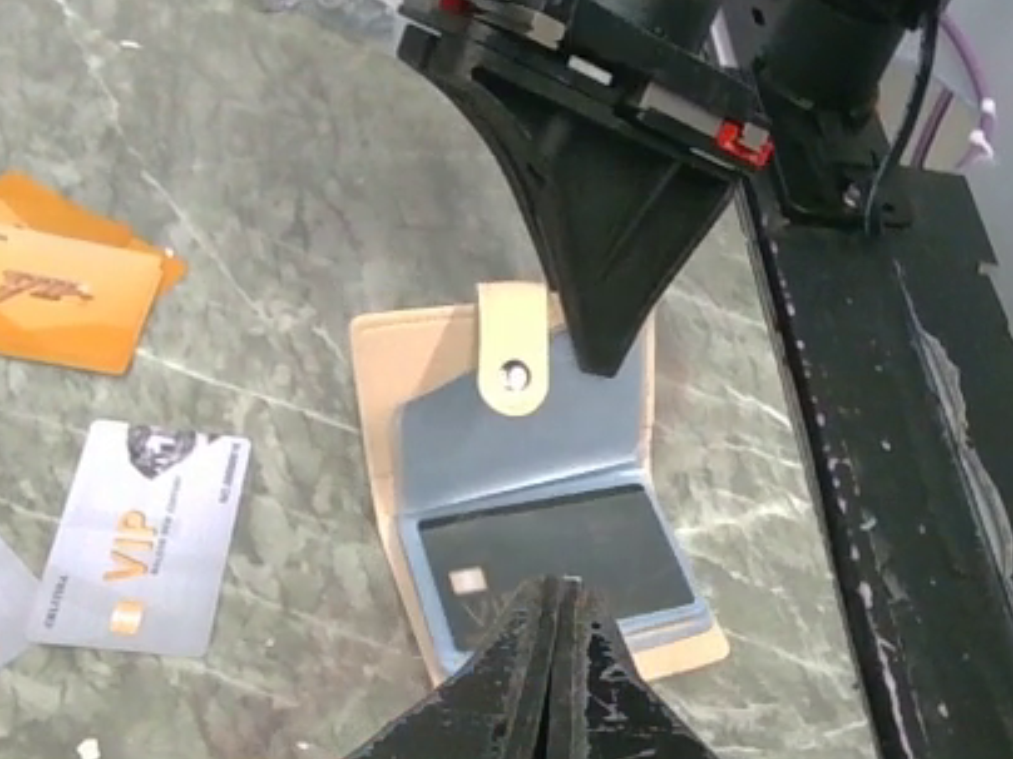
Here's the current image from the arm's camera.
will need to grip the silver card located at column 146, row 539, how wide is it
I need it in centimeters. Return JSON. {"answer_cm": 5.4}
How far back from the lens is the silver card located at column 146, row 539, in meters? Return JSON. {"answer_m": 0.357}
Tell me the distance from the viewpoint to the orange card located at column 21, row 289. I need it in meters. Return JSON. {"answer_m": 0.397}
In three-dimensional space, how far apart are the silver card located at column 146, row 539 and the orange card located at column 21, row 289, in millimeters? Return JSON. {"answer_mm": 117}
